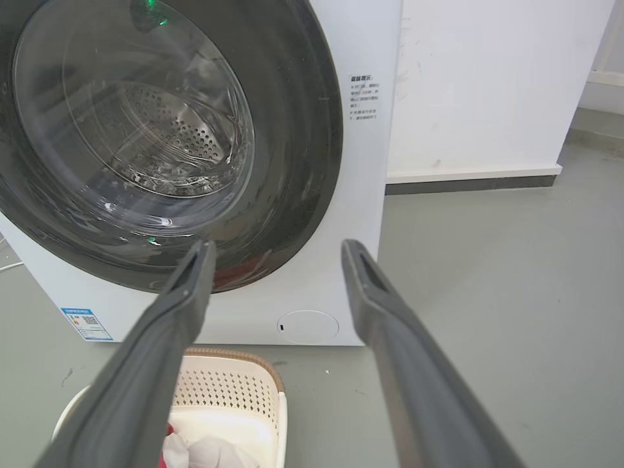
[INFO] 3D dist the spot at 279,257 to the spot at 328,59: 242 millimetres.
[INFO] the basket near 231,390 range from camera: 536 millimetres.
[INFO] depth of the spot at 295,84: 306 millimetres.
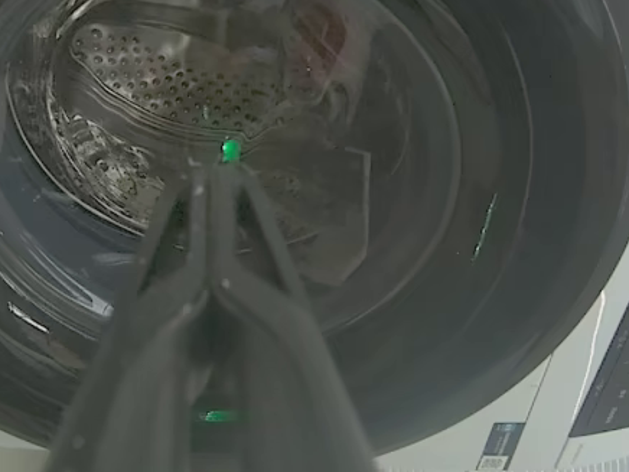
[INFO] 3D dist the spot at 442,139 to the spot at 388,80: 47 millimetres.
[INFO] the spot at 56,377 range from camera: 489 millimetres.
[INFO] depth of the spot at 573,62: 360 millimetres.
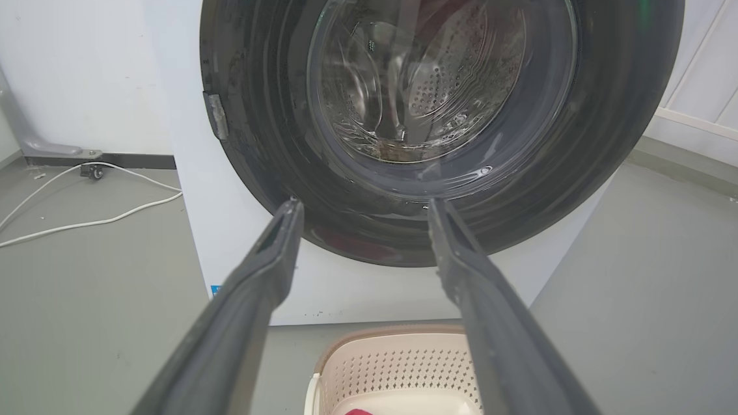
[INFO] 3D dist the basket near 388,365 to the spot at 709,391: 646 millimetres.
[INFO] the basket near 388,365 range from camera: 517 millimetres.
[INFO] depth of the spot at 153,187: 963 millimetres.
